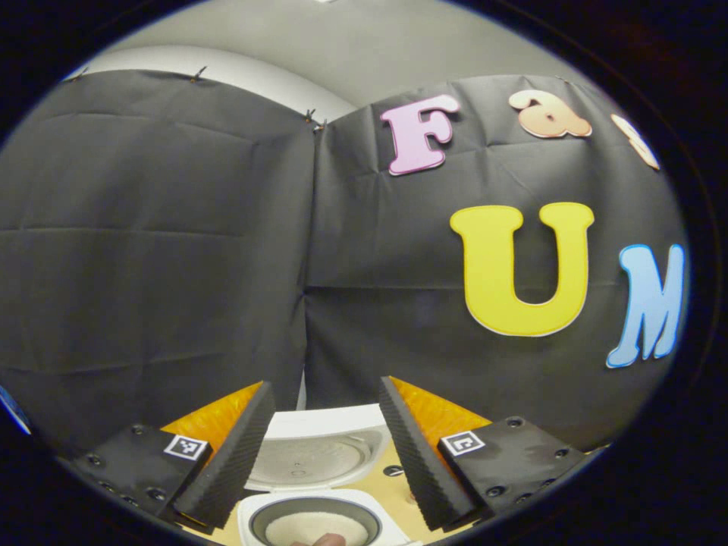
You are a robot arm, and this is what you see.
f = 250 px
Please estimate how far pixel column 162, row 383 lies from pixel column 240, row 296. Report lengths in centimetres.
~39.4 cm
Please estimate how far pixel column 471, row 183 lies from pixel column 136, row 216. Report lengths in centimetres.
~88.3 cm
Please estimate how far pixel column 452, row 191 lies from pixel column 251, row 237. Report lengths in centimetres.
~60.8 cm
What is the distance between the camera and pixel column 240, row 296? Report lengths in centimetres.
~64.8 cm
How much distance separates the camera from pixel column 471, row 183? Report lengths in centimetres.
~54.7 cm
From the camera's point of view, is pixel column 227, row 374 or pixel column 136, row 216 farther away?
Pixel column 227, row 374
